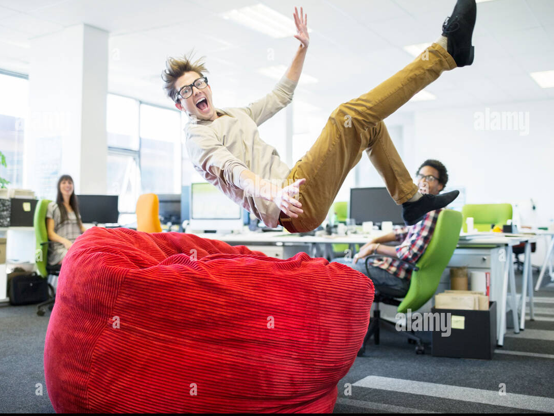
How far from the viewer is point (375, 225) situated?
17.7 ft

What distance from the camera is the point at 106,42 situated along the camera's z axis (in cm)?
677

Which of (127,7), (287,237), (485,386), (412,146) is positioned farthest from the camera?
(412,146)

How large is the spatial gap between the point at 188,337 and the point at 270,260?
66cm

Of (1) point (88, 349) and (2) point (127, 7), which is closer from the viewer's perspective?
(1) point (88, 349)

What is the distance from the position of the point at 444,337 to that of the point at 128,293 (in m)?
2.47

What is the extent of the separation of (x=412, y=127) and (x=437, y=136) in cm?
83

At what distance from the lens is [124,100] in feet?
33.1

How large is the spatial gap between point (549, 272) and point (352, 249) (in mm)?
5030

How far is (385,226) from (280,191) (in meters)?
3.47

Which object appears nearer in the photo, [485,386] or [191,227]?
[485,386]

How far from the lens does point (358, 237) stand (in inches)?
171

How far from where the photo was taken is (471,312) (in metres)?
3.44

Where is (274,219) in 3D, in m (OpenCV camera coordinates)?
(-0.01, 0.05, 2.26)

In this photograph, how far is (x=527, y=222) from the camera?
7729 millimetres

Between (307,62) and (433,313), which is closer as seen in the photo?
(433,313)

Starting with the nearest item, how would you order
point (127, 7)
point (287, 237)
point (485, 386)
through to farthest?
point (485, 386), point (287, 237), point (127, 7)

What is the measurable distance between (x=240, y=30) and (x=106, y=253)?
18.1 feet

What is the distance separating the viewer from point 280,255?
5083mm

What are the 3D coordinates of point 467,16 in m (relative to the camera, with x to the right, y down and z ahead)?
(0.78, -0.78, 2.19)

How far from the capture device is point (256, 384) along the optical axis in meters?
1.73

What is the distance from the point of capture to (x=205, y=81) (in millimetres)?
2412

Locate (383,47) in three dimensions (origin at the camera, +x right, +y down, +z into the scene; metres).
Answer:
(1.49, -2.25, 7.48)
